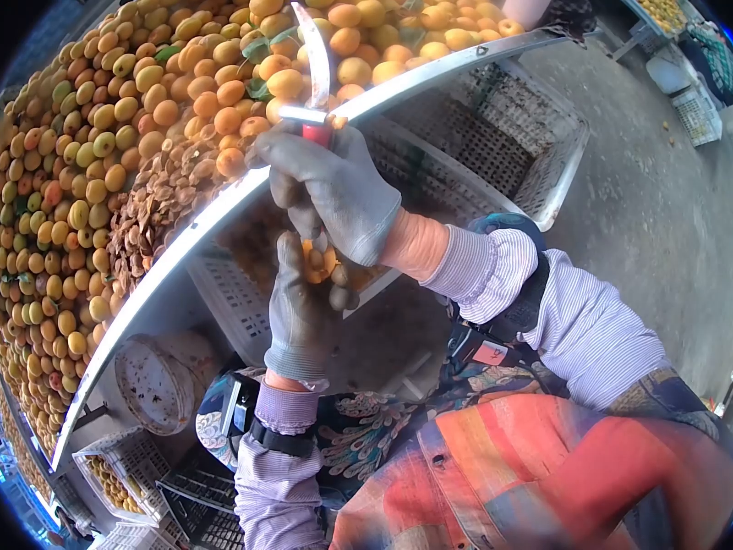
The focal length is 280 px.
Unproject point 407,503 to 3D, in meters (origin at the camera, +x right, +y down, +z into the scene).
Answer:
(0.035, 0.207, 0.190)

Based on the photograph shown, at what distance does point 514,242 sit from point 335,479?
0.351 m

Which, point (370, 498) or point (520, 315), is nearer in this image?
point (520, 315)

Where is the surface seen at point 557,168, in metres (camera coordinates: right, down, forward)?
(0.430, -0.247, 0.498)

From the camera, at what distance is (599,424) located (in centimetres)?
11.6

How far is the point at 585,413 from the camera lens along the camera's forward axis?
0.442 ft

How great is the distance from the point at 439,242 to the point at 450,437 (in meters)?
0.183

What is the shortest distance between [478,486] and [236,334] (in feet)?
1.455

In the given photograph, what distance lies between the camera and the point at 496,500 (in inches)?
5.70

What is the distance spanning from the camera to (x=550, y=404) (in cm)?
17.2

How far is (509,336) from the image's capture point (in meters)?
0.219

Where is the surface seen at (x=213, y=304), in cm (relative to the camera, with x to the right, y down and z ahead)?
(-27.7, 5.2, 45.3)

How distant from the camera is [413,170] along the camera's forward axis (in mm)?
587

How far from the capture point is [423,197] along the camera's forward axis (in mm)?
702

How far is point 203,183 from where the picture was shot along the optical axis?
28.0 centimetres

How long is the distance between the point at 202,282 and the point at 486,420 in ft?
1.627

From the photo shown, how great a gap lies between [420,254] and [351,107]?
0.182m

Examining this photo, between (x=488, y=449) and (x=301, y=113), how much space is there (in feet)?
0.992

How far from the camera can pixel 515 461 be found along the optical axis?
174 millimetres
